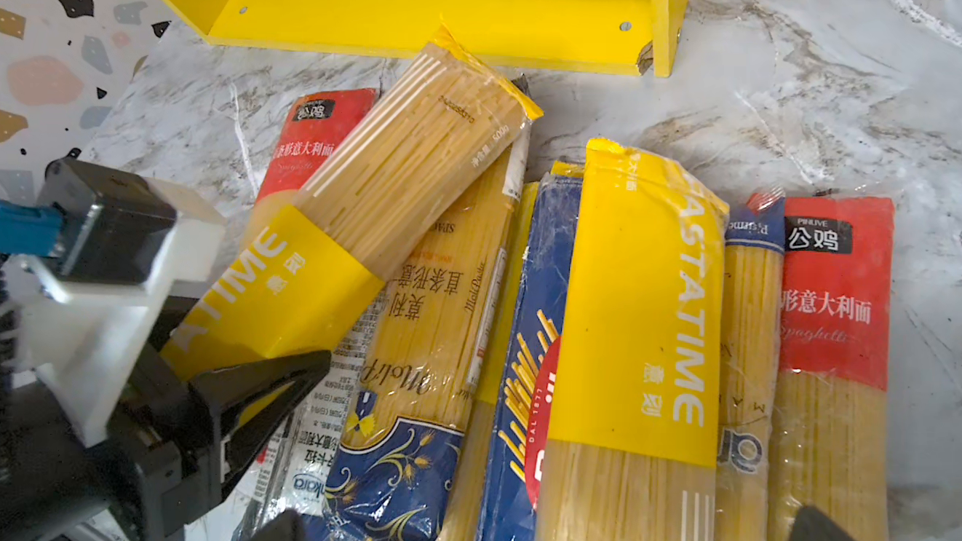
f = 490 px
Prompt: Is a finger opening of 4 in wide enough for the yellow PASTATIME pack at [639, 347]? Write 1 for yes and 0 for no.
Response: 1

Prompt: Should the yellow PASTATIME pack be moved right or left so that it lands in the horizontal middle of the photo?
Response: left

